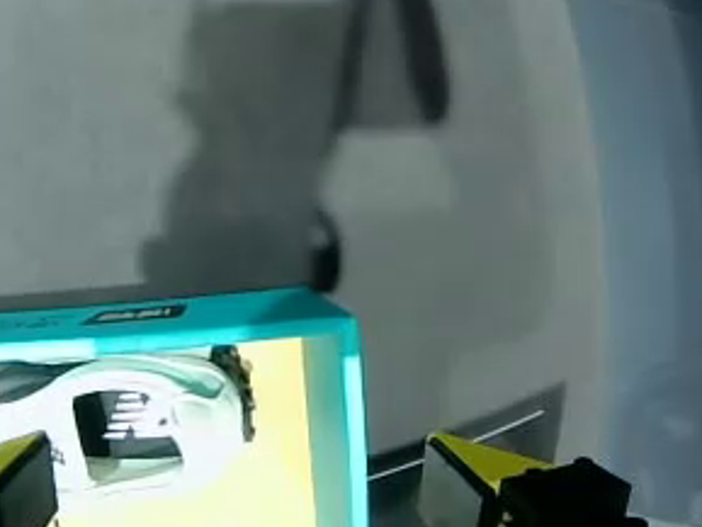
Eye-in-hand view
[INFO] nearest pick (pixel 533,246, pixel 268,15): Pixel 268,15.
[INFO] line length pixel 268,108 to pixel 197,401: 210 mm.
[INFO] 3D dist pixel 268,15 to pixel 608,455: 507 mm.
[INFO] pixel 268,108 depth: 351 mm.
[INFO] nearer the camera, pixel 698,146 or pixel 217,183: Pixel 217,183.
[INFO] pixel 608,455 range from camera: 452 mm.
[INFO] pixel 197,401 distance from viewpoint: 251 mm.
